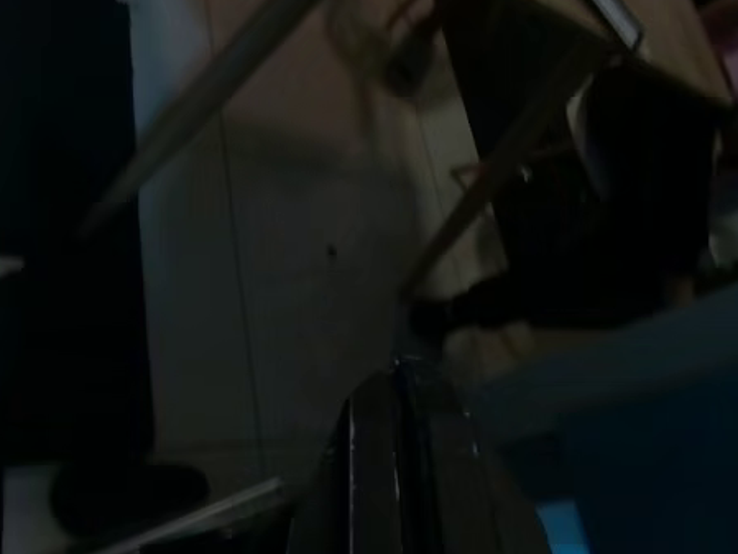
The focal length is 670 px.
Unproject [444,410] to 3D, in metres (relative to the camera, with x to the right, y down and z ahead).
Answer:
(0.010, 0.017, 0.088)

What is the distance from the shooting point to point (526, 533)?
0.074 metres

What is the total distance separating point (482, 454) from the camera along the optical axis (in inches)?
3.20

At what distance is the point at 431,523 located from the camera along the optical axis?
7.1 centimetres

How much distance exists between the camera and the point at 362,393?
9.3 cm

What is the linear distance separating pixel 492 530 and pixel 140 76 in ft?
3.834

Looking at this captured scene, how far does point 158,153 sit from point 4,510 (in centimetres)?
47.6

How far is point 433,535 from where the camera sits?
7.0cm

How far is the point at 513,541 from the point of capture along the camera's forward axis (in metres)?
0.072

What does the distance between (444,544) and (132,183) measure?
0.887 metres

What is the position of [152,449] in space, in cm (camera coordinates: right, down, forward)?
(-30.0, 23.8, 90.6)

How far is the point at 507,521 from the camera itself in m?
0.074

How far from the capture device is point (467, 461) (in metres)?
0.080

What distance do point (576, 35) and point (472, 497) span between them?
2.502 ft

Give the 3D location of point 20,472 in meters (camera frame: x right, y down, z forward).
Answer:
(-0.432, 0.243, 0.805)

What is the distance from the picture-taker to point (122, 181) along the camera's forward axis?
878 millimetres
